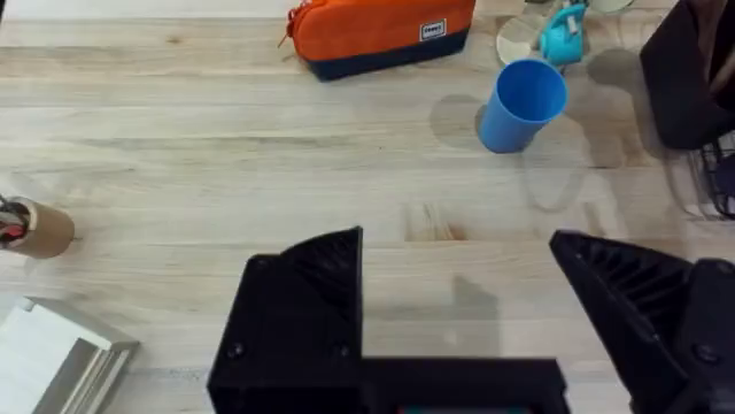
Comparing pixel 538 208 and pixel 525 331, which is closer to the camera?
pixel 525 331

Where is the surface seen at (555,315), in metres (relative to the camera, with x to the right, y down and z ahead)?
(0.218, 0.118, 0.476)

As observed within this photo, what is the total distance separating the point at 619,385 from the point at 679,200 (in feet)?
0.779

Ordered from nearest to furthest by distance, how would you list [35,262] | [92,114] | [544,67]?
[544,67] < [35,262] < [92,114]

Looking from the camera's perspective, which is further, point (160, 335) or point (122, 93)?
point (122, 93)

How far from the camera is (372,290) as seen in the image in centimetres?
48.4

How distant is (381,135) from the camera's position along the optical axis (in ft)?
1.765

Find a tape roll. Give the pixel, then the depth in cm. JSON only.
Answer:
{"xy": [33, 228], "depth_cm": 45.7}

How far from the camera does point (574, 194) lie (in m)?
0.516

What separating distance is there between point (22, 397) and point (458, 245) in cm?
47.7

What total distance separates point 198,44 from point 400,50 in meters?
0.280

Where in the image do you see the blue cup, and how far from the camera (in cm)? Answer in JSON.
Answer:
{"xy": [523, 106], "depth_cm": 50.6}

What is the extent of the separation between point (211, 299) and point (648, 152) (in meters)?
0.566

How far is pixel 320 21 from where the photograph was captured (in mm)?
488

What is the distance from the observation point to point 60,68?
57.4 centimetres

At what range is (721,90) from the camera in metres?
0.444

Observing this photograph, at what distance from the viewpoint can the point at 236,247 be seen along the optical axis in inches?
19.61

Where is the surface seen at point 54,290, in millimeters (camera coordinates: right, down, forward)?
(-360, 92, 486)

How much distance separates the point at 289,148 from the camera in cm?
53.3
